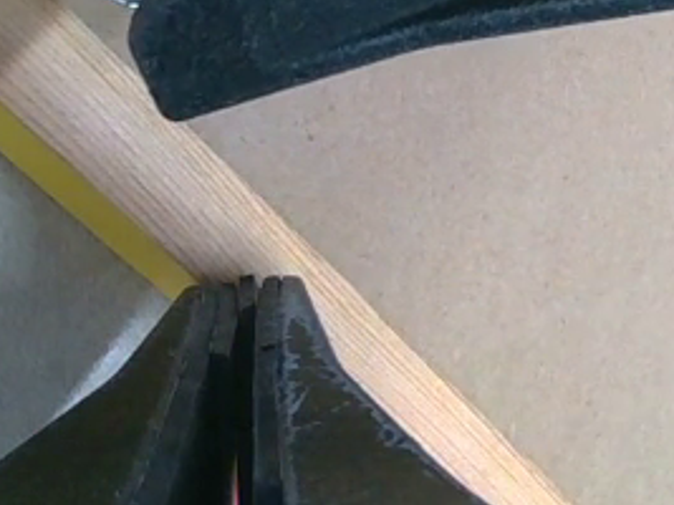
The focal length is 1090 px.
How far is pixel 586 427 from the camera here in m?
0.221

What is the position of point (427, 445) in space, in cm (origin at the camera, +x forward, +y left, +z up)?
(18.7, -1.5, -3.2)

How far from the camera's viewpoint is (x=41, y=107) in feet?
0.437

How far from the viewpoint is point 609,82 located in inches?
8.38

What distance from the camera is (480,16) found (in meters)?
0.107

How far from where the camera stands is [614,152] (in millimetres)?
216

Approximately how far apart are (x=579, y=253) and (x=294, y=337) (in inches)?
4.13

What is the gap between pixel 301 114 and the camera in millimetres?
167

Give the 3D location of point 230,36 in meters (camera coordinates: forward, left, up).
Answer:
(0.103, 0.010, 0.021)

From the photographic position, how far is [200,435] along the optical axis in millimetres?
98

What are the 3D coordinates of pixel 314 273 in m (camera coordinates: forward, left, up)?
(0.160, 0.004, -0.003)

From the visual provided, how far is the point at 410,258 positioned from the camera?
0.184 m

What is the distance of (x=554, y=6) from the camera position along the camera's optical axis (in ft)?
0.348
